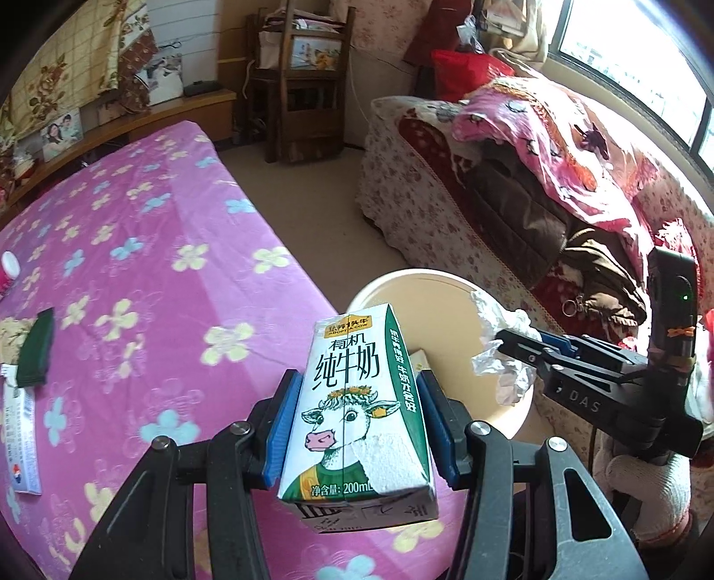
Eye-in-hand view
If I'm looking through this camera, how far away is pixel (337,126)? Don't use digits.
forty-seven inches

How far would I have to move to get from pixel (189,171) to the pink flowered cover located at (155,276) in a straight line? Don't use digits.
nine inches

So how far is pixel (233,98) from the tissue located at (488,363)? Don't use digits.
fifty-seven inches

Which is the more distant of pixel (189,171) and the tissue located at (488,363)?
pixel (189,171)

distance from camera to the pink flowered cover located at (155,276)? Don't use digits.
eight inches

